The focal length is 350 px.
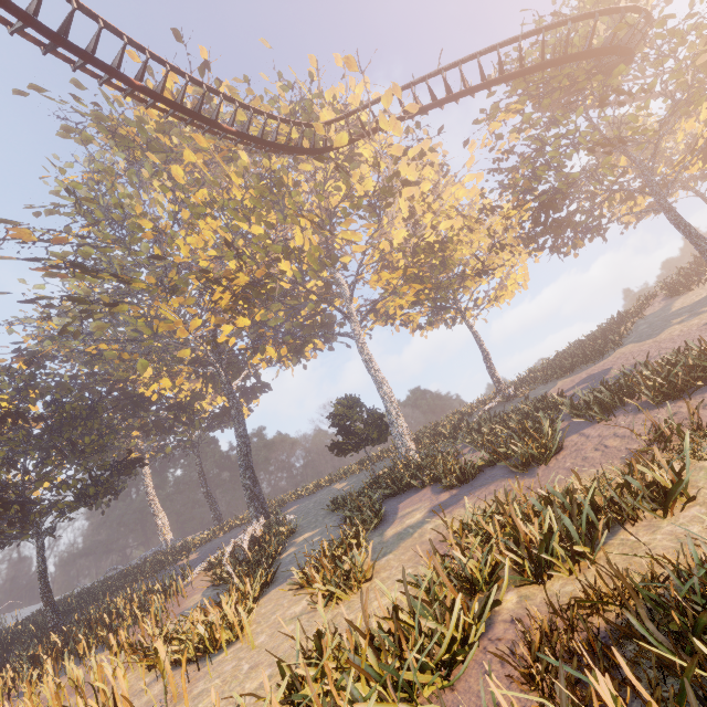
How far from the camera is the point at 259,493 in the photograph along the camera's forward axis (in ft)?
93.6

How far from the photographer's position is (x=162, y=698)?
319 inches

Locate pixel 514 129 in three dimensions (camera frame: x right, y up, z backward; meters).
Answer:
(9.85, 13.70, -21.66)

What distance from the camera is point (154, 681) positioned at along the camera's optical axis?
9633mm

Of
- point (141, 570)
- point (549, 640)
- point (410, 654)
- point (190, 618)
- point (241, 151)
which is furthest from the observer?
point (141, 570)

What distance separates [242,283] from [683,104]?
89.4ft

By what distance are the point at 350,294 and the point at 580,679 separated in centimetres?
2715

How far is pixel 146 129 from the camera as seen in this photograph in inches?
1115

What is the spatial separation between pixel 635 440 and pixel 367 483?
54.4 ft

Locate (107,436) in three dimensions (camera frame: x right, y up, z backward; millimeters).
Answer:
(-18165, -6164, -26125)

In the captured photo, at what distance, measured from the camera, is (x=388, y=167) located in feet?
79.1

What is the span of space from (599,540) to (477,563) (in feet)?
7.04

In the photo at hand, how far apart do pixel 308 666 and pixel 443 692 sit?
7.85 feet

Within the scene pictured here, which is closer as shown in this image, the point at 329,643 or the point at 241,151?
the point at 329,643

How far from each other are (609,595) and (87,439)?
3062 centimetres

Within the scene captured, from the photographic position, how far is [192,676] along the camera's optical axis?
28.2 ft

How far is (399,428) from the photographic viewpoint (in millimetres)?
25016

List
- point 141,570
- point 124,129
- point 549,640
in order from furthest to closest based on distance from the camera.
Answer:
point 141,570 > point 124,129 > point 549,640

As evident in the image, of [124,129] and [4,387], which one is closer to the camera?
[4,387]

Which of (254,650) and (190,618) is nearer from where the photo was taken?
(254,650)

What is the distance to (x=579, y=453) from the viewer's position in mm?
10766

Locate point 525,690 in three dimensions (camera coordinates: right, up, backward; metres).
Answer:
(1.78, -3.49, -3.66)

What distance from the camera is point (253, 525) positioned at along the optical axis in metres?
27.4
